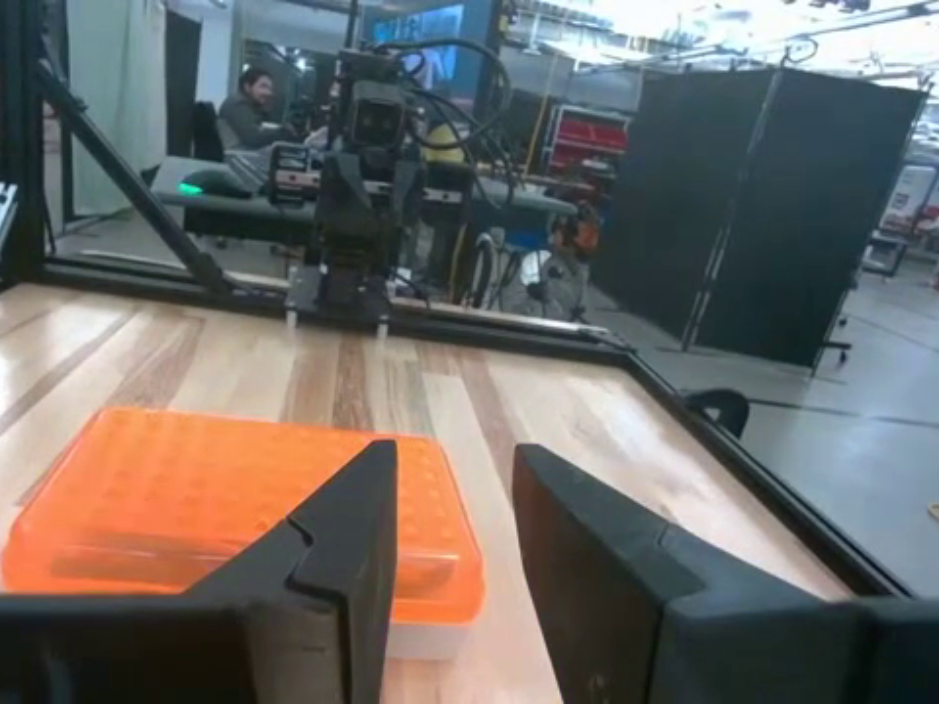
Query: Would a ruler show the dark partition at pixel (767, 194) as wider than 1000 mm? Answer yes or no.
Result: Yes.
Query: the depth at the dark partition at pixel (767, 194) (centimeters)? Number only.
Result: 367.3
